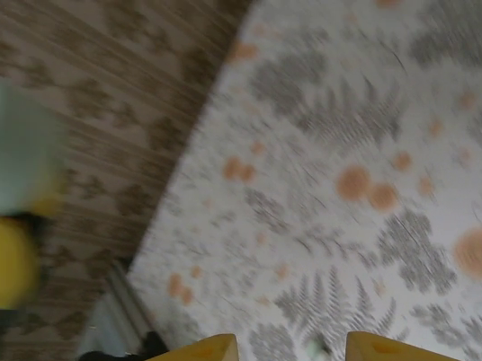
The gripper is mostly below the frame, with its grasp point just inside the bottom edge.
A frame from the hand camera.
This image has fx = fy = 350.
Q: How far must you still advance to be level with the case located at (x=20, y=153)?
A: Around 2.8 cm to go.
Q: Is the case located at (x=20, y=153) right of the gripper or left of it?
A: Left, that's it.
